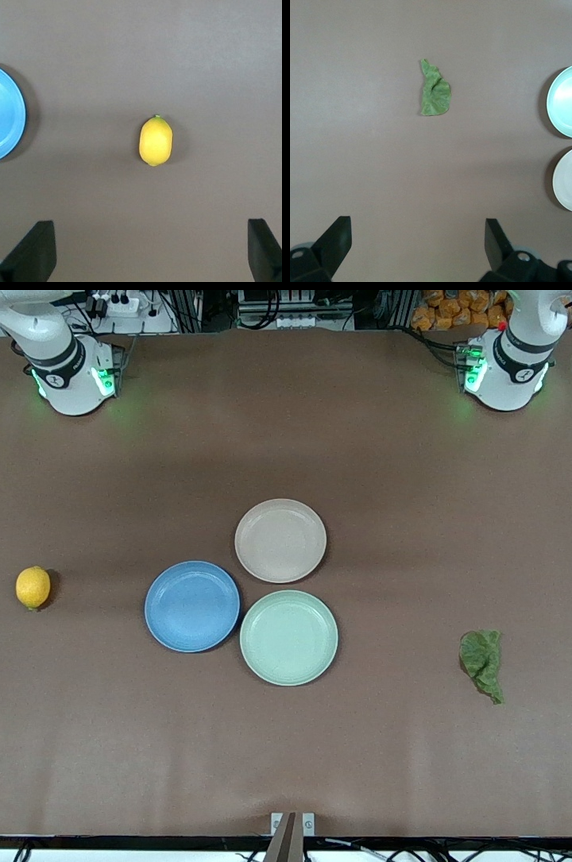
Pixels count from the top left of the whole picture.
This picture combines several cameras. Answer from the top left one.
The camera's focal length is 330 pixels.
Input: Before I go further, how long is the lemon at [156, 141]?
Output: I make the lemon at [156, 141] about 9.3 cm.
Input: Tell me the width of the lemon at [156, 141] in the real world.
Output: The lemon at [156, 141]: about 5.8 cm.
